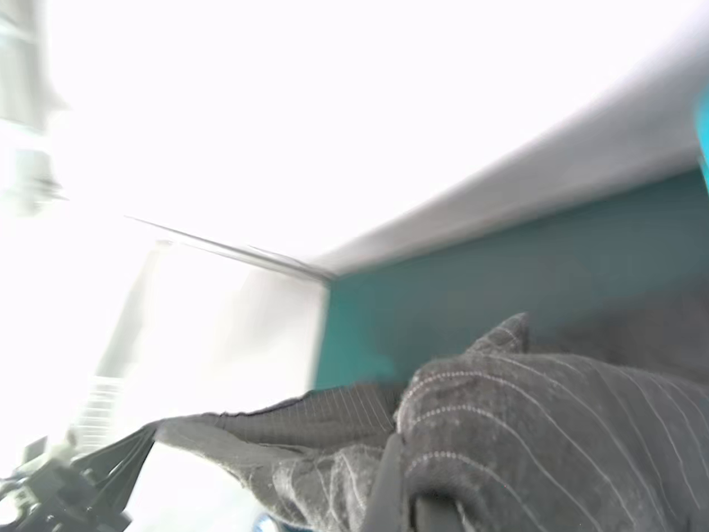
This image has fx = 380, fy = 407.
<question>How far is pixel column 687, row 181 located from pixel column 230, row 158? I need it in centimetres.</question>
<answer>The distance is about 55.6 cm.</answer>
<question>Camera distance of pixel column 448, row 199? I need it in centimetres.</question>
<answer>Roughly 53.7 cm from the viewpoint.</answer>
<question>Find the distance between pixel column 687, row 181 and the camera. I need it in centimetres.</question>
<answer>About 35.5 cm.</answer>
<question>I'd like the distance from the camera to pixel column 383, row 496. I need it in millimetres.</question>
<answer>Pixel column 383, row 496 sits about 74 mm away.</answer>
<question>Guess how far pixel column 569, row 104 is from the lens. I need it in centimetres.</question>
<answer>Depth: 33.7 cm.</answer>
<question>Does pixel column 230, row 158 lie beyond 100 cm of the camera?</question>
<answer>No</answer>
